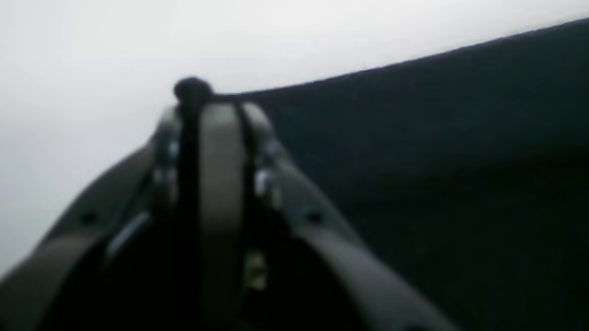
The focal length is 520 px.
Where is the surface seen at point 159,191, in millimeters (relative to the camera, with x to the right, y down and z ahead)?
(-24, 5, 92)

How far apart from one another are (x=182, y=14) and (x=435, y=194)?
5.39 inches

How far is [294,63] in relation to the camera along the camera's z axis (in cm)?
23.6

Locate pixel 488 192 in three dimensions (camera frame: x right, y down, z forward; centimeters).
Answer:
(6.9, 0.9, 20.4)

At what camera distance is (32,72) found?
0.23m

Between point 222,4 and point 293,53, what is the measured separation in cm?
4.2

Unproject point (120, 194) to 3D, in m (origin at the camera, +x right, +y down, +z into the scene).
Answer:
(-0.031, 0.005, 0.090)

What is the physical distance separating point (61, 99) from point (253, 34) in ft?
0.31

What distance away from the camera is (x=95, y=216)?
0.09 m

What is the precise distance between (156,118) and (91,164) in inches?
1.41

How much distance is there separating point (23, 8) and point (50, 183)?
9.2 centimetres

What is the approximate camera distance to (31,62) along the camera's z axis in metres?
0.23

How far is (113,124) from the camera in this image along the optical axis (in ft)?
0.75

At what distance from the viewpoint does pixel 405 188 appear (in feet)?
0.66

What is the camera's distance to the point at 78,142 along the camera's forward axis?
0.740 feet

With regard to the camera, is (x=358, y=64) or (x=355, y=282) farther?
(x=358, y=64)

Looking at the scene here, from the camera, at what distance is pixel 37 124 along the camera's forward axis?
22.7cm

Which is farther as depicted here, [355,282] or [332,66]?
[332,66]

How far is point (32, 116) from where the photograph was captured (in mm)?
227

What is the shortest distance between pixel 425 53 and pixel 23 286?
0.20m
